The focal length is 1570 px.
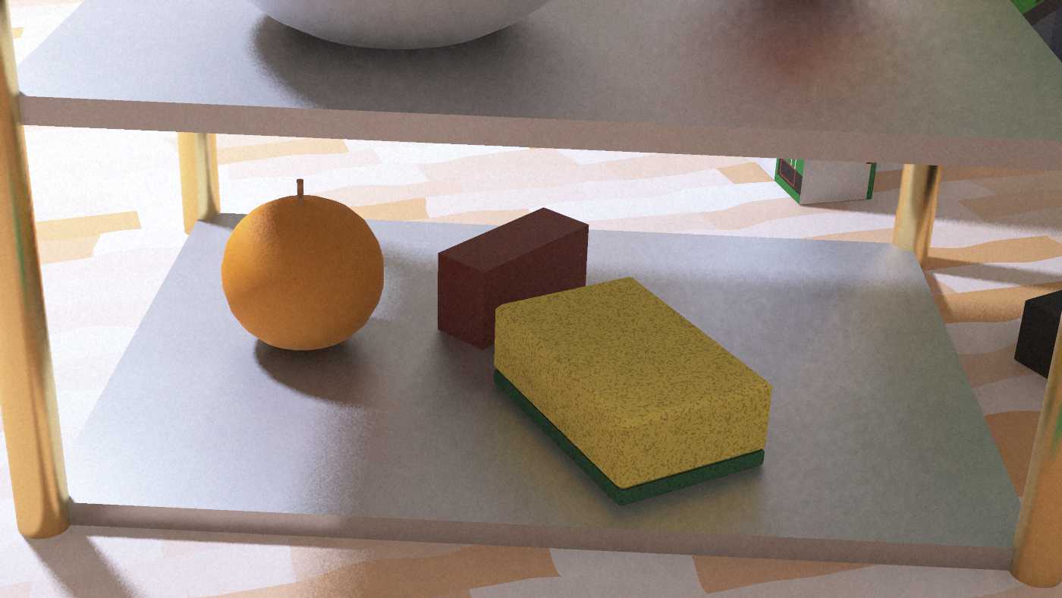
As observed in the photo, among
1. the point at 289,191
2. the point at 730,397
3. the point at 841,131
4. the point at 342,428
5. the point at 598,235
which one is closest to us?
the point at 841,131

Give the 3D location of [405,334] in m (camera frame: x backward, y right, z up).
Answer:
(-0.633, -0.051, -0.014)

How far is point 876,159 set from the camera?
45.6cm

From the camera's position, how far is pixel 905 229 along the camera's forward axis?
0.72 m

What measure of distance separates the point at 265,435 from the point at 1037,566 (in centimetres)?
26.8

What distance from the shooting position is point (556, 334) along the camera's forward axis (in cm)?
56.7

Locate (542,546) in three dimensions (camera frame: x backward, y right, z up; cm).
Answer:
(-52.2, 0.4, -8.3)

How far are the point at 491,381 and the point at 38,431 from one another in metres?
0.17

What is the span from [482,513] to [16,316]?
0.16 metres

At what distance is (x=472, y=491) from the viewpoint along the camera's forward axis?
53.5 centimetres

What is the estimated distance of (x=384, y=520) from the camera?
1.706ft

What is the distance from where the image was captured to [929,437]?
1.889 ft

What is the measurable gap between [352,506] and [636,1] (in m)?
0.20

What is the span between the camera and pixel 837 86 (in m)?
0.49

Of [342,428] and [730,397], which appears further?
[342,428]

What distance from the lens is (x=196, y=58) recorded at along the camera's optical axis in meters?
0.49

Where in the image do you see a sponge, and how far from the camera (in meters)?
[630, 388], 0.533 meters

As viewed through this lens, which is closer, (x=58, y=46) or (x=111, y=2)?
(x=58, y=46)
